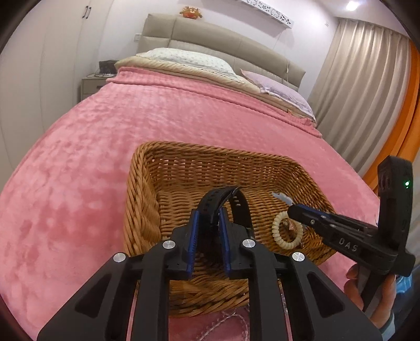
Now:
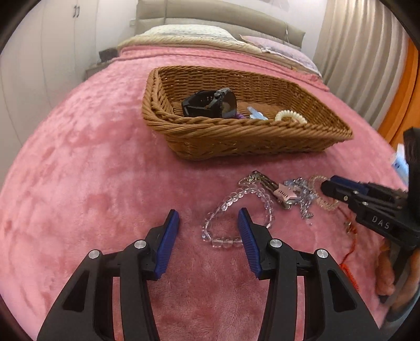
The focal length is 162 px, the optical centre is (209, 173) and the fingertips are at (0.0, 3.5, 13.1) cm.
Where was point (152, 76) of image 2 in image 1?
[136, 162]
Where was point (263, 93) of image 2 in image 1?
[261, 176]
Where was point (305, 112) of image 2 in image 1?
[301, 200]
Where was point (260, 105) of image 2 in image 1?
[256, 192]
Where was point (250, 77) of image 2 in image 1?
[251, 160]
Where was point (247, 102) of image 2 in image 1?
[242, 190]
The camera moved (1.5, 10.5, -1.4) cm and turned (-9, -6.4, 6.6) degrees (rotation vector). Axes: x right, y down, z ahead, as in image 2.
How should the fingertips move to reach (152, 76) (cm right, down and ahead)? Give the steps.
Same point in image 1: (136, 162)
Lens distortion: too large to triangulate
Estimated depth ≈ 16.7 cm
Right of the camera ≈ -7.1 cm
Down from the camera ≈ -12.1 cm
From the fingertips = (right, down, depth) - fingertips = (-7.1, -12.1, 16.7) - (0.0, 3.5, 13.1) = (-7.1, -15.6, 3.6) cm
Between the fingers? no
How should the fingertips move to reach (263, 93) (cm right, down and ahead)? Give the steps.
Same point in image 1: (261, 176)
Lens distortion: too large to triangulate
Estimated depth ≈ 26.8 cm
Right of the camera ≈ 10.1 cm
Down from the camera ≈ -15.3 cm
From the fingertips = (right, down, depth) - fingertips = (10.1, -15.3, 26.8) - (0.0, 3.5, 13.1) = (10.1, -18.8, 13.7) cm
Between the fingers? no
